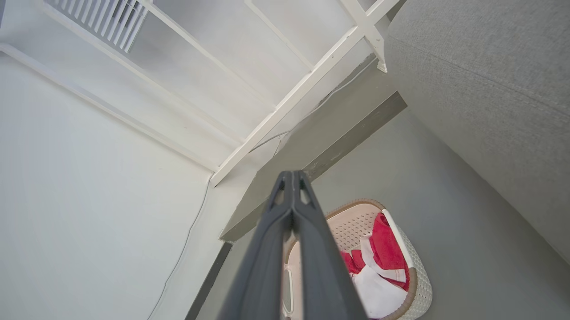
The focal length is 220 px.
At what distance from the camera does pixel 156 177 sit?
0.858 m

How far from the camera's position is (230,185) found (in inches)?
40.37

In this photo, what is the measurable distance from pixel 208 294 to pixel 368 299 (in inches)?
32.88

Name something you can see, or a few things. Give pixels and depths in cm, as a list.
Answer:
- basket (416, 284): 29.3 cm

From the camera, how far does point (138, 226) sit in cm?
82.3

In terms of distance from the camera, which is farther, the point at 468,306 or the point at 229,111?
the point at 229,111

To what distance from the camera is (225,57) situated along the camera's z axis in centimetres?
90.5

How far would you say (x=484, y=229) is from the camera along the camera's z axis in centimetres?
37.1

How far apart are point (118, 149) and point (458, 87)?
38.61 inches

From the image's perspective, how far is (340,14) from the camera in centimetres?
83.5

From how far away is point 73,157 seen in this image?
0.718 meters

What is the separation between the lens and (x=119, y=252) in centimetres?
78.7

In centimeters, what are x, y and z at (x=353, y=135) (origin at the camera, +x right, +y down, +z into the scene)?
(22.5, -8.0, 71.6)

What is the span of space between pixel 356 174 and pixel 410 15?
1.443ft

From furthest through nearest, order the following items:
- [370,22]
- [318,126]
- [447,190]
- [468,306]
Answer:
1. [318,126]
2. [370,22]
3. [447,190]
4. [468,306]

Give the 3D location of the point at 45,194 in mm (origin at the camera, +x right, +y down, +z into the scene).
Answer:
(-786, 113, 673)

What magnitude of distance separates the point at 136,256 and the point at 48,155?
0.463 metres

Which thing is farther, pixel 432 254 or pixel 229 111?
pixel 229 111
